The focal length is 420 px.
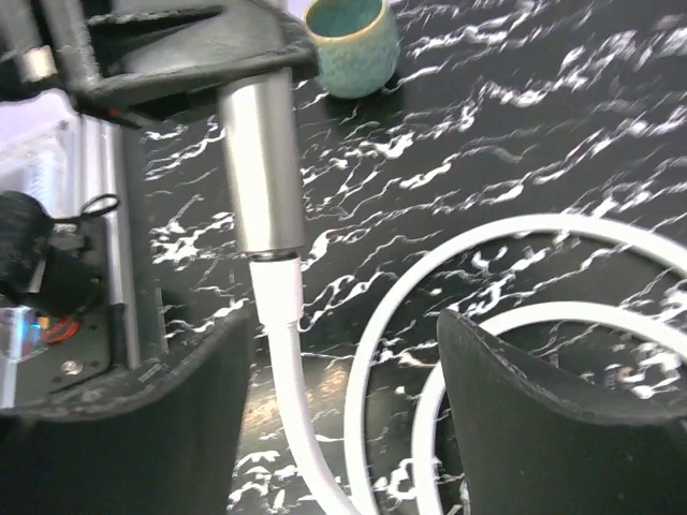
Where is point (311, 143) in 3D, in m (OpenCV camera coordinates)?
(-0.041, -0.136, 0.482)

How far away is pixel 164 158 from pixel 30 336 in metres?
0.251

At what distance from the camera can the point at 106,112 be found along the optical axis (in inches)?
6.65

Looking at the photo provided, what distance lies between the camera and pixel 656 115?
1.313 ft

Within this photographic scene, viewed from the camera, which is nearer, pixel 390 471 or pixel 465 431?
pixel 465 431

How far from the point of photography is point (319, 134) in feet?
1.592

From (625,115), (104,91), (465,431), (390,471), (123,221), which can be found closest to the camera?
(465,431)

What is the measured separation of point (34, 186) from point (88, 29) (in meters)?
0.526

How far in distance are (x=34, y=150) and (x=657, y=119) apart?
2.526ft

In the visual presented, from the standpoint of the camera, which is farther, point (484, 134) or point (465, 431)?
point (484, 134)

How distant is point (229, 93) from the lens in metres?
0.170

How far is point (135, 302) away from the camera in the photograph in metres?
0.443

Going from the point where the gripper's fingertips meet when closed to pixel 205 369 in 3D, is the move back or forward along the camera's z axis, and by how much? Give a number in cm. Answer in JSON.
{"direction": "back", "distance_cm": 4.6}

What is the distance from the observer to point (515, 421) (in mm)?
74

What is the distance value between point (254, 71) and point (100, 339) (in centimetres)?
35.7

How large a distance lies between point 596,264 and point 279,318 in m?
0.292

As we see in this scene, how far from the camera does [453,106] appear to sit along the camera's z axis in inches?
18.13

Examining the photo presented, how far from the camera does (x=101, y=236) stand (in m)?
0.476

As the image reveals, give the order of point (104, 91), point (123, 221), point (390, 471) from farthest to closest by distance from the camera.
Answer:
point (123, 221), point (390, 471), point (104, 91)

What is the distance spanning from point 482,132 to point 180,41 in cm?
34.7

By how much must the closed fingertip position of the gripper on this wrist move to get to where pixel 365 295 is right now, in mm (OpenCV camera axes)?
(18, 11, 233)

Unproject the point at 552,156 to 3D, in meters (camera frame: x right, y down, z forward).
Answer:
(0.198, -0.103, 0.405)

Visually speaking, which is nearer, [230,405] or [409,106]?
[230,405]

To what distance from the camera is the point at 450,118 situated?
454mm

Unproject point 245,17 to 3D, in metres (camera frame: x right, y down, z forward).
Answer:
(-0.040, -0.094, 0.161)

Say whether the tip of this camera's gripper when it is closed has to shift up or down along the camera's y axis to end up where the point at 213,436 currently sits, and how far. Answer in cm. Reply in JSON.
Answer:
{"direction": "down", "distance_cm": 2.6}

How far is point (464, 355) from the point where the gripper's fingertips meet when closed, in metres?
0.051
